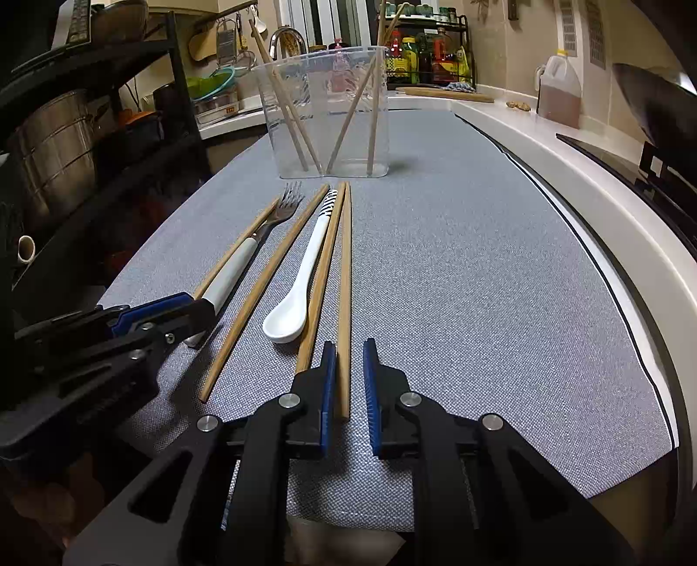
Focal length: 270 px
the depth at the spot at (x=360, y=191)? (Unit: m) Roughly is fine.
0.26m from the camera.

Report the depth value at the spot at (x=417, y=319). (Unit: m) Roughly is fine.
Close to 0.14m.

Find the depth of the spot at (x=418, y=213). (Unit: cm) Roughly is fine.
About 22cm from the camera.

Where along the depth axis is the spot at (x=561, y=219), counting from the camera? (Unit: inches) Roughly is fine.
It's about 8in away.

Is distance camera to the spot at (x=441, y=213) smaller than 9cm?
No

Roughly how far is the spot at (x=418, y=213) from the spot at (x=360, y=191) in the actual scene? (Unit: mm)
That's roughly 72mm.

